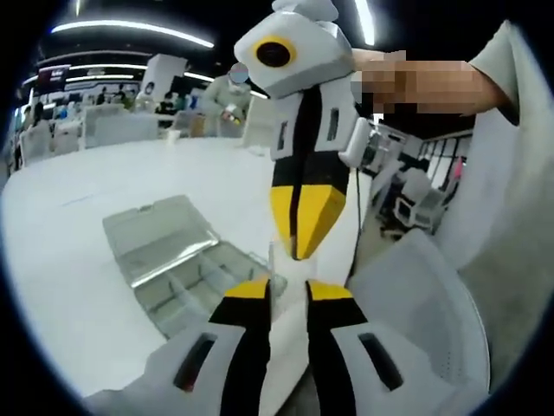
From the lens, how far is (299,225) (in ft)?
0.362

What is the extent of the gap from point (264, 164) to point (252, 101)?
464 millimetres

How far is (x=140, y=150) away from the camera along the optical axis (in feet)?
2.206

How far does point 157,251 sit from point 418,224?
2.710m

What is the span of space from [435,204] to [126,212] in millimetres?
2835

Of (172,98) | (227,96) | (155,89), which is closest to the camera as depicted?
(227,96)

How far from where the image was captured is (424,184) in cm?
189.4

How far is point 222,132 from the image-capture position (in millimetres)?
1399

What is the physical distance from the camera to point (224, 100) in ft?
4.261

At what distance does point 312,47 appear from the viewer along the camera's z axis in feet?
0.273

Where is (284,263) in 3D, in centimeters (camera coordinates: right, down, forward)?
(0.0, 3.6, 10.4)

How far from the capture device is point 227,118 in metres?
1.342

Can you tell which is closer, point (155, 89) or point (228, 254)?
point (228, 254)

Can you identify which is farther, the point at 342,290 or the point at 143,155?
the point at 143,155

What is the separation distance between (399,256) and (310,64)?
0.939ft

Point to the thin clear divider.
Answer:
(271, 263)

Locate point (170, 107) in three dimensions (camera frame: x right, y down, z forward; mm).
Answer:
(-2091, -1737, 2572)

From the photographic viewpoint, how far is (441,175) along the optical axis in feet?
9.876
